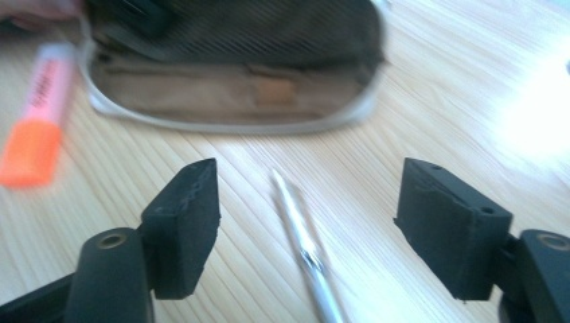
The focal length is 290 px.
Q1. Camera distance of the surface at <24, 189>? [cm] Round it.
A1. Close to 18 centimetres.

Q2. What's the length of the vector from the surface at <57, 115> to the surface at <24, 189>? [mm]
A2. Close to 52 millimetres.

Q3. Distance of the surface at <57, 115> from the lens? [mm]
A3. Approximately 195 millimetres.

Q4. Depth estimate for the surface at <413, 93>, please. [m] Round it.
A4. Close to 0.23 metres.

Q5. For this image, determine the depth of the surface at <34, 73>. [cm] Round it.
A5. Around 21 centimetres.

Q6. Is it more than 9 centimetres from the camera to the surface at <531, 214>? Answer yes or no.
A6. yes

